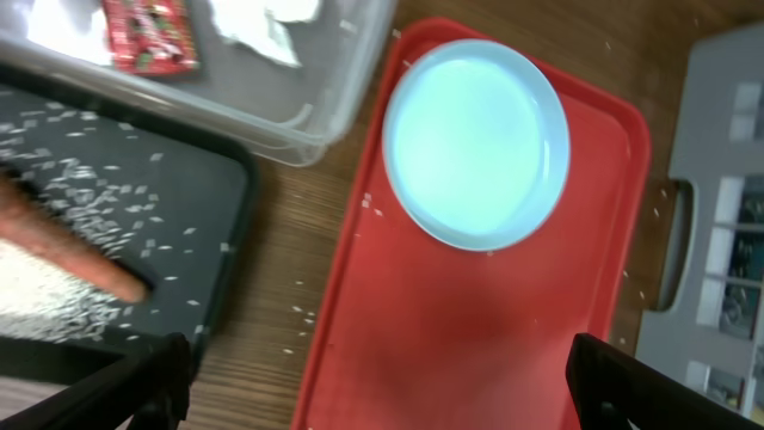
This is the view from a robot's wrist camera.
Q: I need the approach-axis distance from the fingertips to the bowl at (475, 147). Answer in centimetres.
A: 28.1
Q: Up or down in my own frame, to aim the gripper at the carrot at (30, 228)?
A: down
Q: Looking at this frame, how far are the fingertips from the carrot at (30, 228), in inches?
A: 10.7
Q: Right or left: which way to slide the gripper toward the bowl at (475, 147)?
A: right
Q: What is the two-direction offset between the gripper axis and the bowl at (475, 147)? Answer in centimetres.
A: 8.6 right; 2.9 down
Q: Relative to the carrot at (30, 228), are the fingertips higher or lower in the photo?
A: lower
